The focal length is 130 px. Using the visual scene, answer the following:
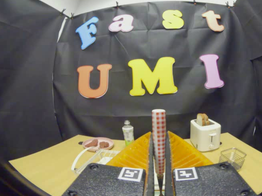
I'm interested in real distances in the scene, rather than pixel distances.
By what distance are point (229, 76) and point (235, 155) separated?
748 millimetres

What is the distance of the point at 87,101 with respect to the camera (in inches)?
40.78

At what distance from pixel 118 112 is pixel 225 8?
1563 millimetres

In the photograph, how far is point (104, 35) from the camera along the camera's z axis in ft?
3.32

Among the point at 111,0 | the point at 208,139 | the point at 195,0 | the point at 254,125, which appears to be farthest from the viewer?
the point at 111,0

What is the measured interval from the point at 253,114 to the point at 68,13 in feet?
7.60

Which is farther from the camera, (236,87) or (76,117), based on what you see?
(76,117)

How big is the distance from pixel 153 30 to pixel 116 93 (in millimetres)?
672

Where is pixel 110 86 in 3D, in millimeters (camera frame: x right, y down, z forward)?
(-160, -101, 1000)

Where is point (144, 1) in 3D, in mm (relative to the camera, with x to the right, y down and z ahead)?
(63, -1118, 947)

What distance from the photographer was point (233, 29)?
72.0 centimetres

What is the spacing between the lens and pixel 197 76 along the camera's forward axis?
0.86 metres

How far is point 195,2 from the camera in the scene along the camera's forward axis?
80.7 cm

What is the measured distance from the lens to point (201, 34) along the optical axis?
82.3cm

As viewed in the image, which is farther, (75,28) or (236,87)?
(75,28)

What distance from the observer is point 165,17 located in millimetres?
898

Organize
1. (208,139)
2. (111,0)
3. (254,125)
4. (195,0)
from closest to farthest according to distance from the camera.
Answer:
1. (208,139)
2. (254,125)
3. (195,0)
4. (111,0)

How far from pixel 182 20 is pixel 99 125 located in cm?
125.8

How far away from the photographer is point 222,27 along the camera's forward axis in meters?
0.76

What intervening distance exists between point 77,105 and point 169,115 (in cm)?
76.5

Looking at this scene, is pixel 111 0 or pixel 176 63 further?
pixel 111 0

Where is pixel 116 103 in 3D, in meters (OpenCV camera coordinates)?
(-0.114, 0.052, 0.992)

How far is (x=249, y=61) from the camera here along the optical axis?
70.4cm
